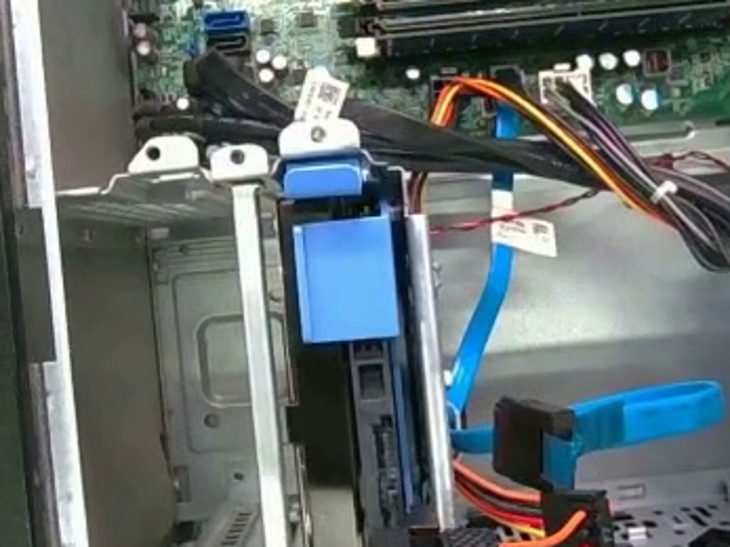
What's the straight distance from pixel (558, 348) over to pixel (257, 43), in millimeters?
Around 170 millimeters.
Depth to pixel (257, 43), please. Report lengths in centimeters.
Around 32.0 centimeters.
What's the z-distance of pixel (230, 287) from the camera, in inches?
Around 13.3 inches.
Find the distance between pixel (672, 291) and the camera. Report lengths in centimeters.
Around 33.9 centimeters.
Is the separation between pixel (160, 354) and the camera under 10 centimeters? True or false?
False.
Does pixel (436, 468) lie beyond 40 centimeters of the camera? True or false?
False.
